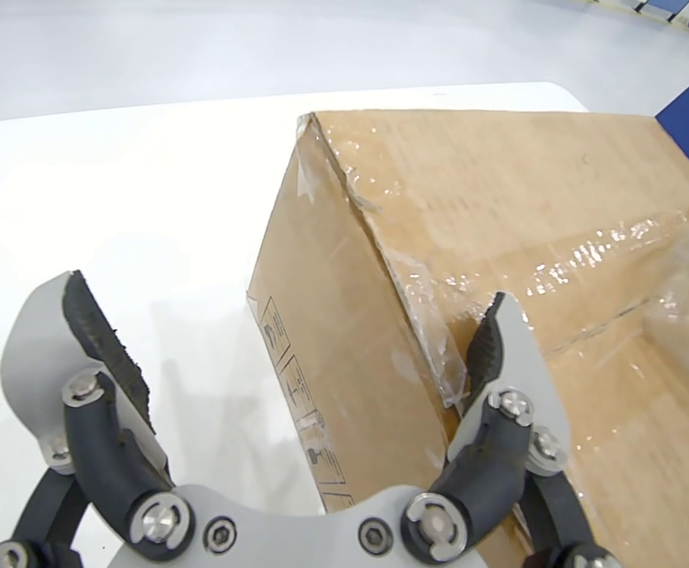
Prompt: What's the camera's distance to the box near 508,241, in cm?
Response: About 15.9 cm from the camera.

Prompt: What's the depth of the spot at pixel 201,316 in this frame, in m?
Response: Close to 0.245 m.

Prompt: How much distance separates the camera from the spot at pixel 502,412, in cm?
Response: It's roughly 8.6 cm from the lens.

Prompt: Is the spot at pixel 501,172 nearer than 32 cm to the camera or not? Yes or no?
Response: Yes.

